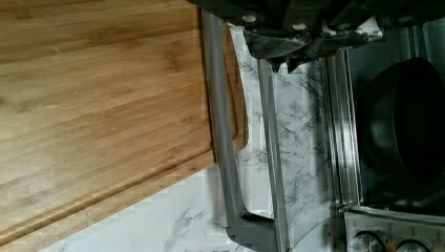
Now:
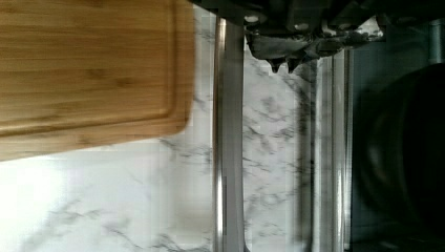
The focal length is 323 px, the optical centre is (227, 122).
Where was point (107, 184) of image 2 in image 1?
[203, 193]
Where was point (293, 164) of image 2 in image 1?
[316, 147]
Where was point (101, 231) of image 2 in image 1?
[206, 226]
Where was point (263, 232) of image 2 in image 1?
[305, 202]
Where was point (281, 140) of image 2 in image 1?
[306, 131]
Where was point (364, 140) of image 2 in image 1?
[368, 122]
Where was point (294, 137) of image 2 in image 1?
[314, 127]
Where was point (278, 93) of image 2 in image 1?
[299, 96]
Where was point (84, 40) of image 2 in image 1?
[176, 99]
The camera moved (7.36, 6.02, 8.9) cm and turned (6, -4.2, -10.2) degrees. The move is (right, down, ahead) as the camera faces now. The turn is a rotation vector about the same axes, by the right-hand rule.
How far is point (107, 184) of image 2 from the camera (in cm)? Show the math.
Same point in image 1: (203, 193)
Lens distortion: small
Corrected for the turn = (203, 193) rotated by (-6, 4.2, 10.2) degrees = (211, 225)
Disparity in x = 211 - 107 = 104 px
Pixels from centre = 211 - 227 = -16 px
Depth = (focal length * move right - pixels from centre * move ahead) / disparity = (323 * 7.36 - (-16) * 8.9) / 104 = (2377.28 - (-142.4)) / 104 = 2519.68 / 104 = 24.2 cm
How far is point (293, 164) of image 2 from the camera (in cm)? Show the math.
Same point in image 1: (316, 147)
Lens distortion: small
Corrected for the turn = (316, 147) rotated by (-6, 4.2, 10.2) degrees = (334, 201)
Disparity in x = 334 - 293 = 41 px
Pixels from centre = 334 - 227 = 107 px
Depth = (focal length * move right - pixels from centre * move ahead) / disparity = (323 * 7.36 - 107 * 8.9) / 41 = (2377.28 - 952.3) / 41 = 1424.98 / 41 = 34.8 cm
